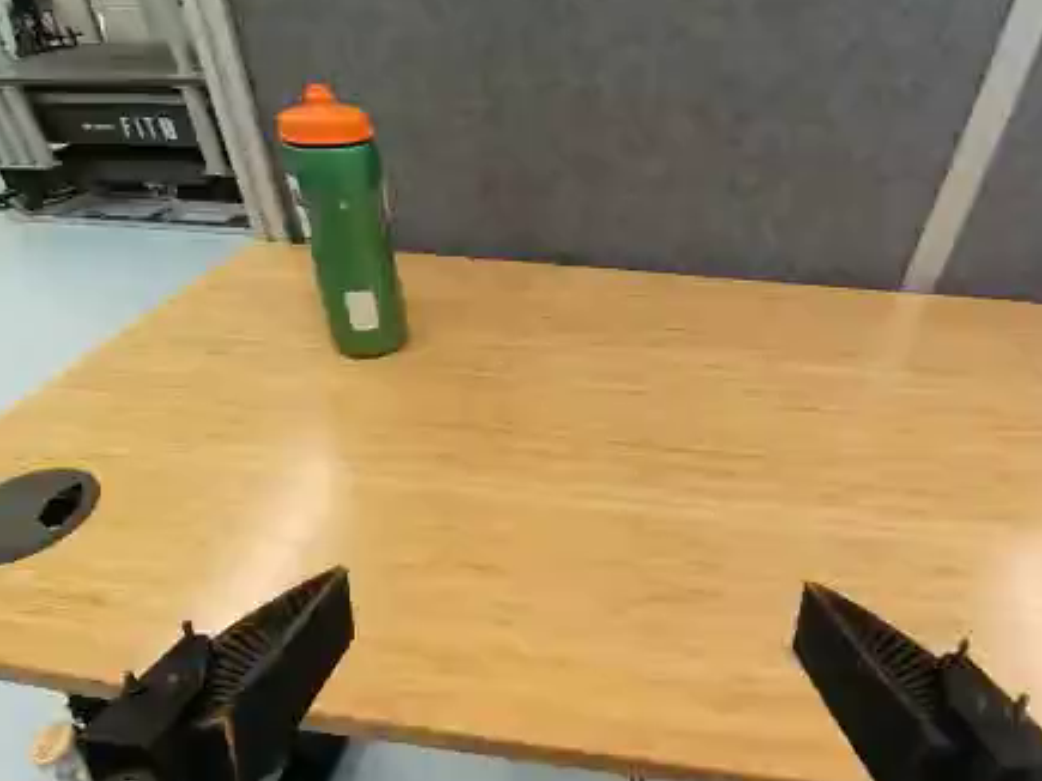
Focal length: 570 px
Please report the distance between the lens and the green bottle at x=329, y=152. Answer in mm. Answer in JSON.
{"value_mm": 439}
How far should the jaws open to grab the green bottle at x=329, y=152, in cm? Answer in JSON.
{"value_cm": 7.2}
